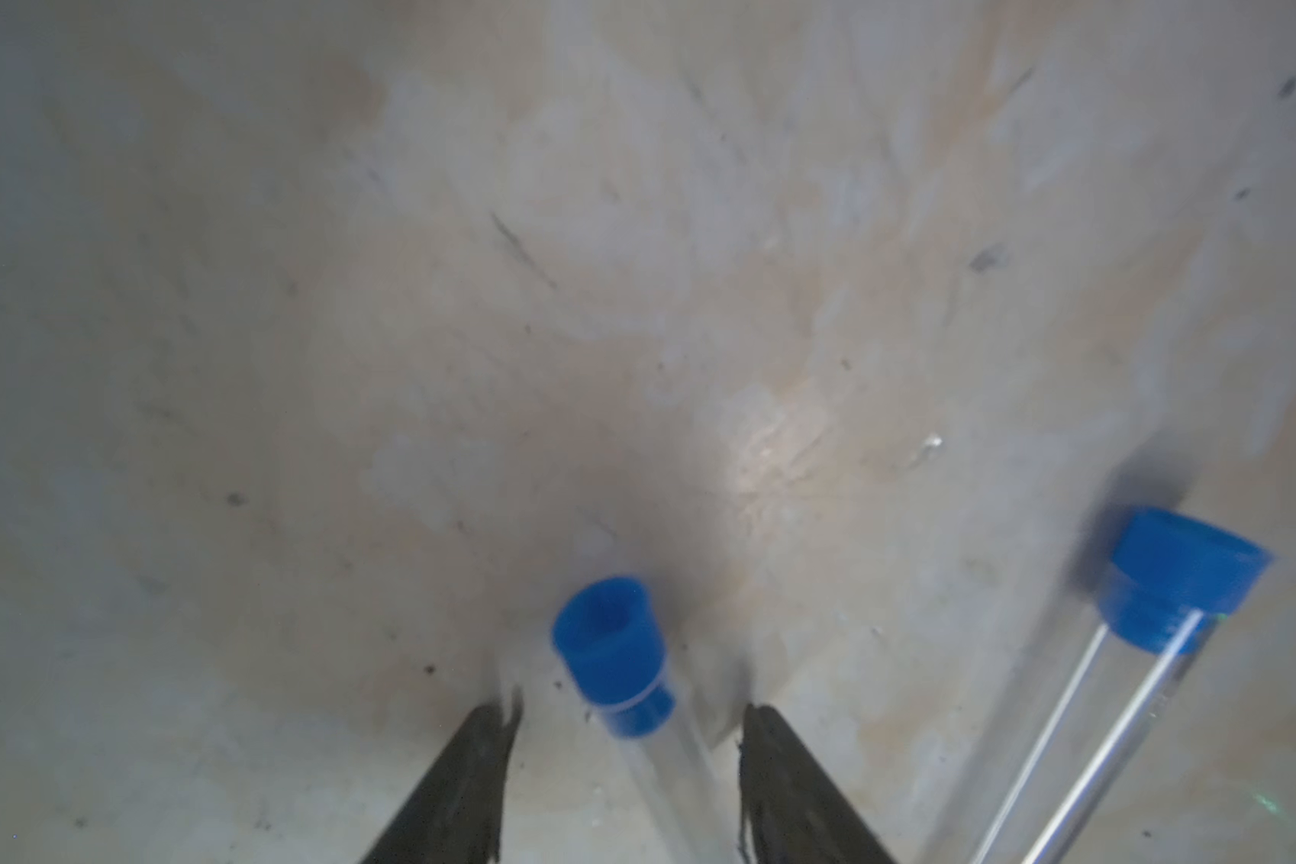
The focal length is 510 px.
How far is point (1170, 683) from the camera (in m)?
0.10
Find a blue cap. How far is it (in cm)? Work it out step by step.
Pixel: (1180, 566)
Endpoints: (1150, 652), (1205, 525)
Size in the image = √((1205 - 1150)² + (652 - 525)²) = 138 px
True size ≈ 2.1 cm
Depth = focal length · true size / size in the image = 510 · 2.1 / 138 = 7.8 cm
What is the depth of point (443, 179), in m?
0.06
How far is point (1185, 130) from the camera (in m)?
0.07
